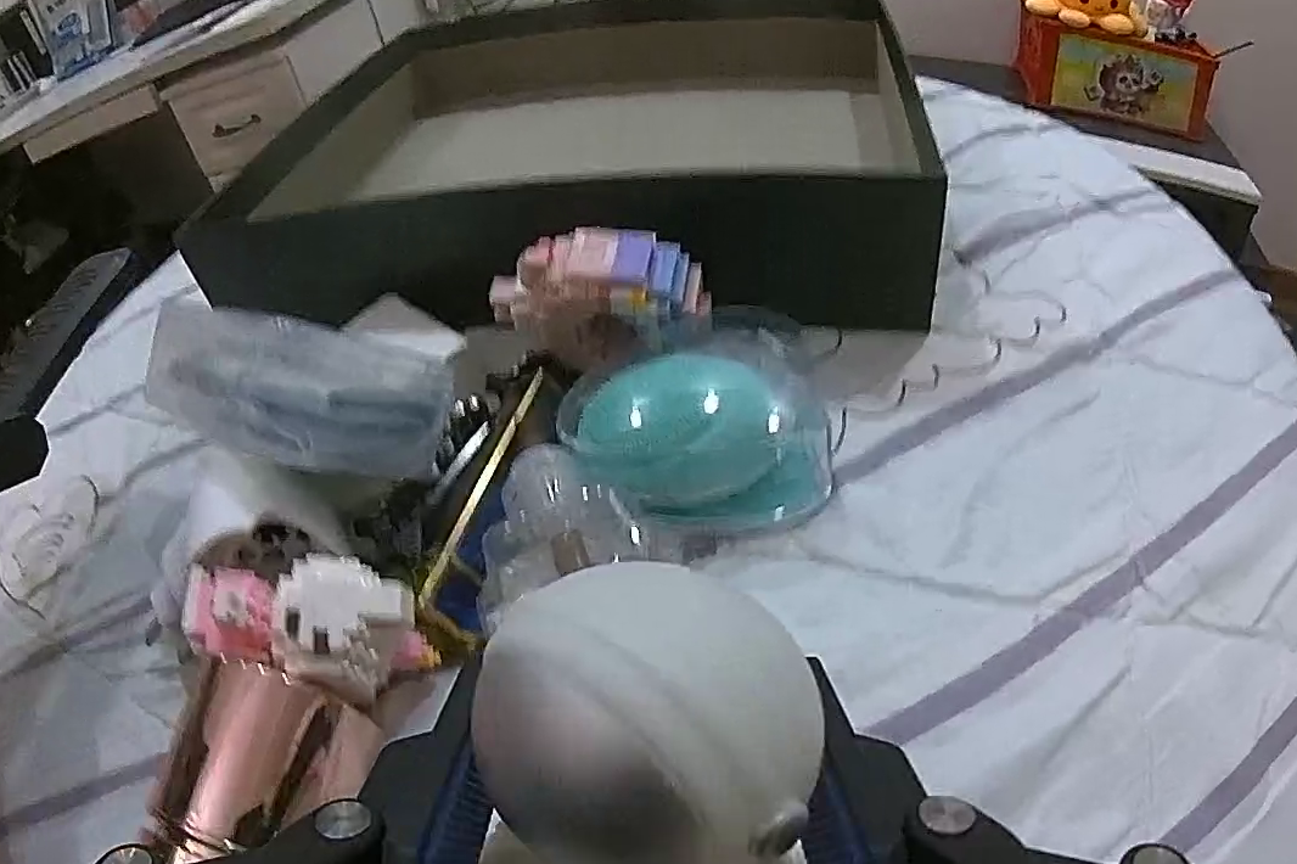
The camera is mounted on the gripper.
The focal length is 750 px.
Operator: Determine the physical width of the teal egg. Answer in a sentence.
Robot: It measures about 1.9 in.
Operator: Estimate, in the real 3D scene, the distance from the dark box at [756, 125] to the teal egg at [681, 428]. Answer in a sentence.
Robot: I get 8.9 in.
